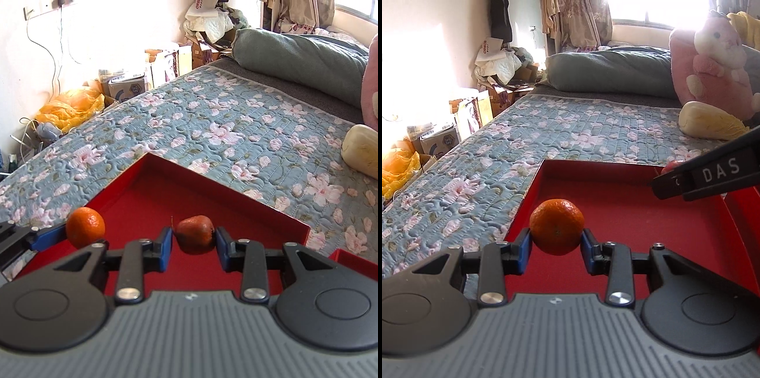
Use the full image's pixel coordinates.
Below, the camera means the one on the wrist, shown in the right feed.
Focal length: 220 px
Between the red tray near (x=629, y=204) and point (x=518, y=150), the one lying at greater depth is point (x=518, y=150).
The z-distance from the camera to point (x=404, y=178) is 79.0 cm.
Checking point (x=461, y=151) against point (x=536, y=250), the farther from the camera turns out to be point (x=461, y=151).
In the real scene, the red tray near (x=629, y=204) and point (x=461, y=151) are separated by 33.7 cm, point to point.
Of point (x=572, y=134) and point (x=540, y=54), the lower depth value goes to point (x=572, y=134).
The z-distance from the camera to point (x=541, y=51) is 193.6 cm.
Point (x=541, y=51) lies at a distance from point (x=518, y=150) of about 207.9 cm.
Point (x=540, y=54) lies at a distance from point (x=572, y=134) of about 203.4 cm.
